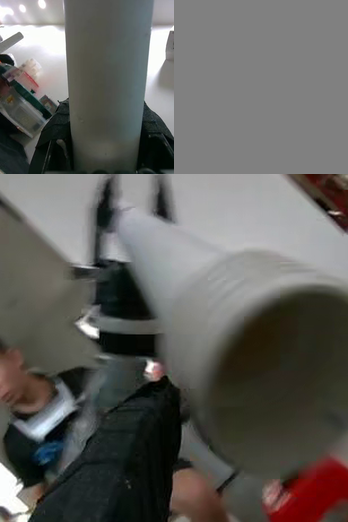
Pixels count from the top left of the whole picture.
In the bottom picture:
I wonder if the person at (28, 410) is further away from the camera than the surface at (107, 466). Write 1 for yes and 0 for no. 1
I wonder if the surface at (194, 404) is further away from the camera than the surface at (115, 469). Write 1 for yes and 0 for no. 1
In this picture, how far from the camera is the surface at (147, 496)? Approximately 7.7 cm.
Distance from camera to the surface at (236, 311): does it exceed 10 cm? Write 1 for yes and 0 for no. 0
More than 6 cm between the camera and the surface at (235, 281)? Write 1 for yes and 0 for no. 1
